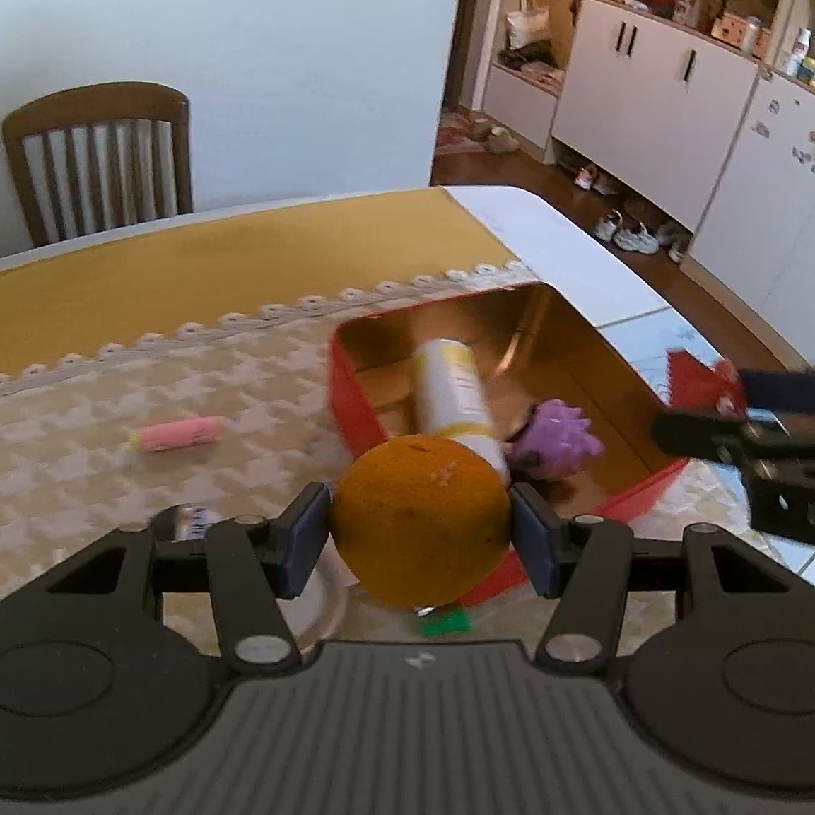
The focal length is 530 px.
### When the purple spiky toy is moved to the round orange fruit at (423, 519), does it go right or left in the photo?
left

### Depth from the camera, the purple spiky toy as reference: is the round orange fruit at (423, 519) farther or closer?
closer

### Is the purple spiky toy more than 10 centimeters wide from edge to edge?
no

